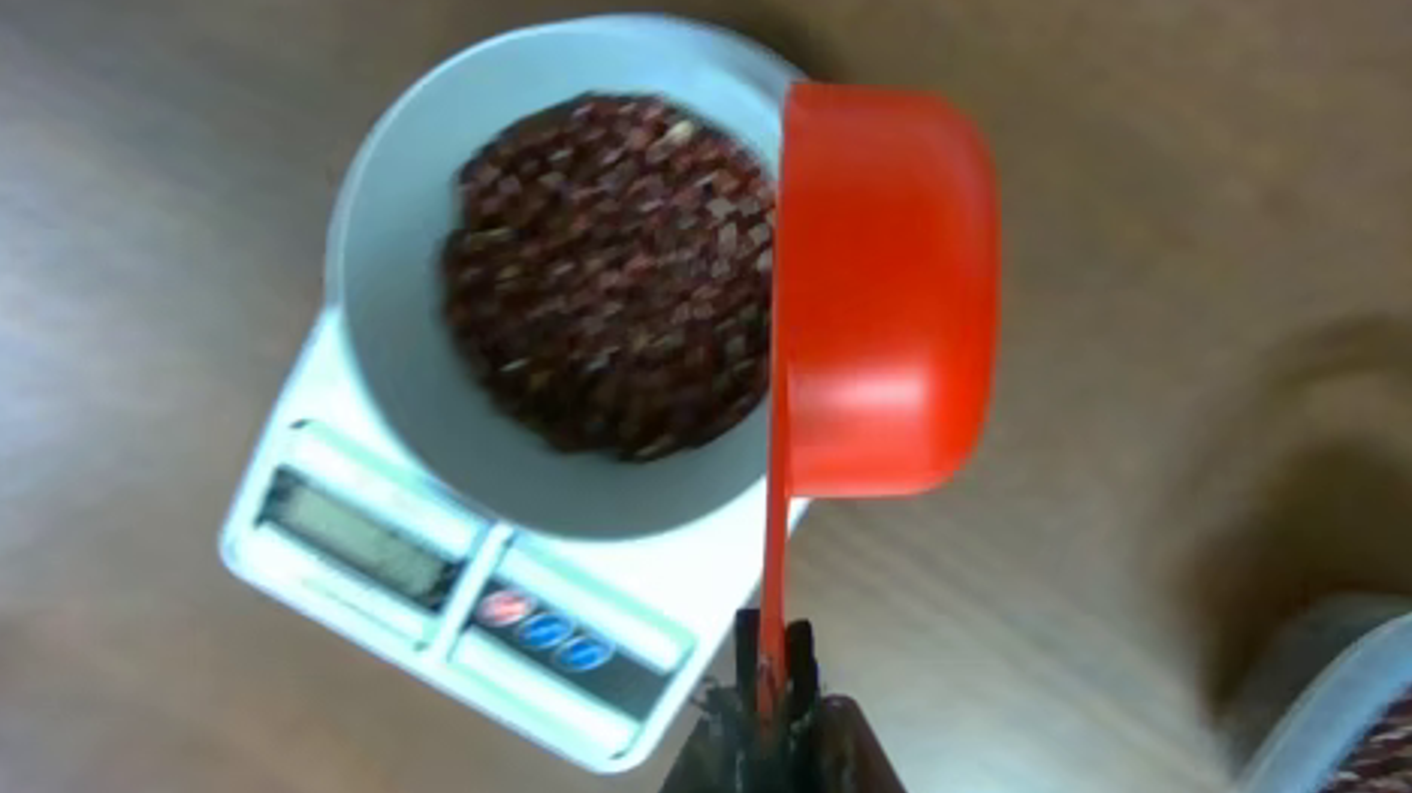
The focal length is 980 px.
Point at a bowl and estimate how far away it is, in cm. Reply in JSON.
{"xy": [577, 496], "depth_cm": 25.2}
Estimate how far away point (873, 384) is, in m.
0.11
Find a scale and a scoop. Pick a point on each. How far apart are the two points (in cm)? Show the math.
Scale: at (562, 631), depth ≈ 31.0 cm
Scoop: at (885, 203), depth ≈ 11.3 cm
Offset in the image plane ≈ 13.1 cm
Depth offset = 31.0 - 11.3 = 19.7 cm
Distance = √(offset in the image plane² + depth offset²) = √(13.1² + 19.7²) = 23.7 cm
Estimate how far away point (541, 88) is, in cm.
24.2
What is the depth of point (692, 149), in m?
0.25
